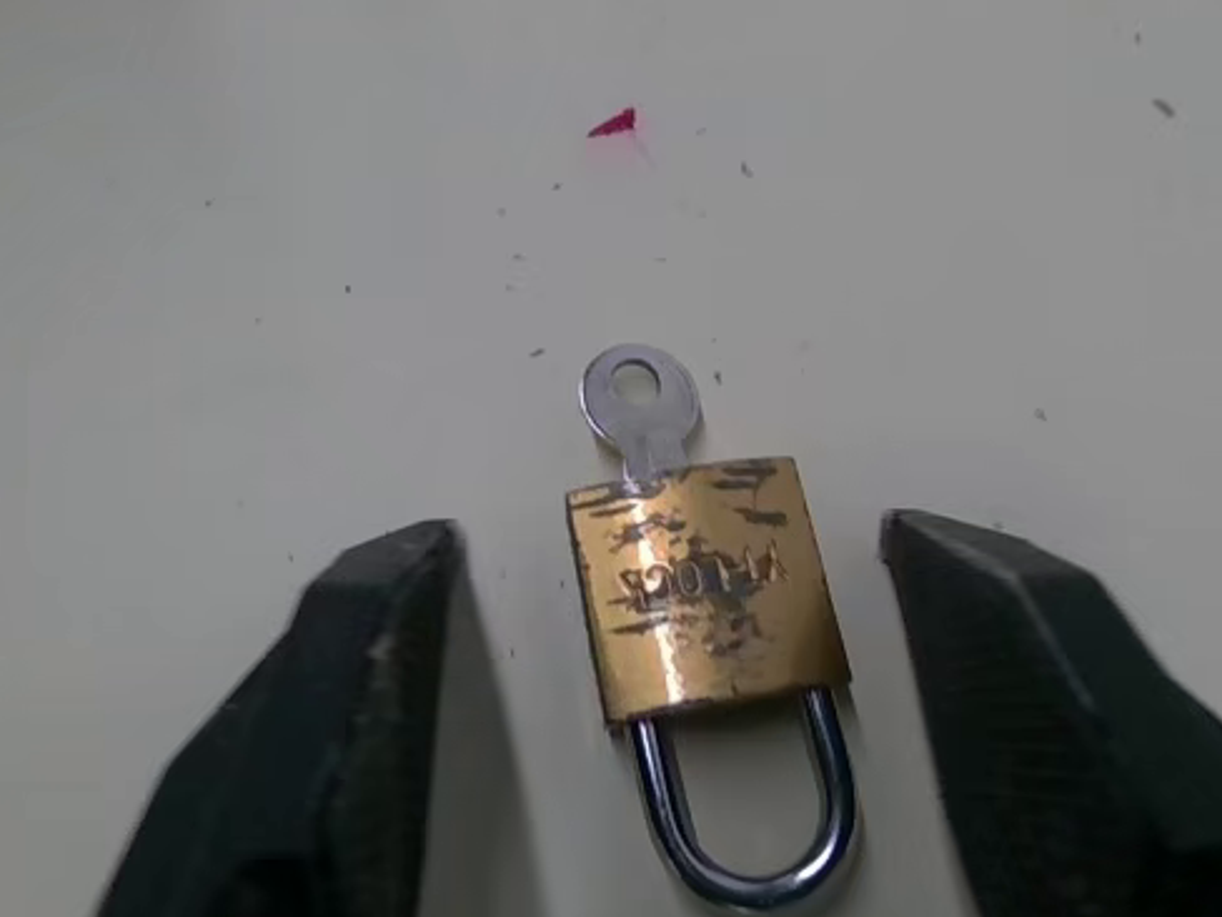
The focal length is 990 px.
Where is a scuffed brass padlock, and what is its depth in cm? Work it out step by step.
Pixel: (704, 595)
Opposite edges: (661, 351), (767, 910)
Size in the image = sqrt((767 - 661)**2 + (910 - 351)**2) = 569 px
Real size ~ 5.9 cm
Depth = focal length * real size / size in the image = 990 * 5.9 / 569 = 10.3 cm
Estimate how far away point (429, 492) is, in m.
0.109
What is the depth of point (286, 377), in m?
0.114
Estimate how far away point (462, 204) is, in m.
0.124
